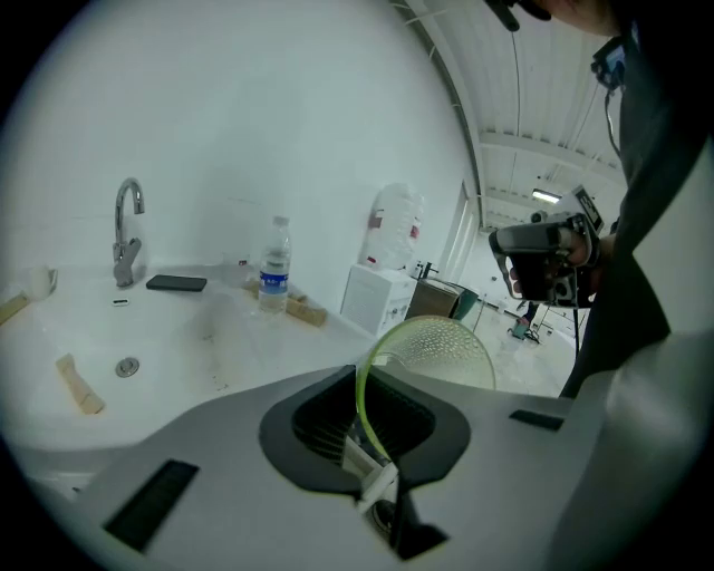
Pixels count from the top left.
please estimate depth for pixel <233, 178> 391 millimetres
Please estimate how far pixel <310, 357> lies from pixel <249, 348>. 116 millimetres
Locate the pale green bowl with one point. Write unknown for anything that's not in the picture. <430, 350>
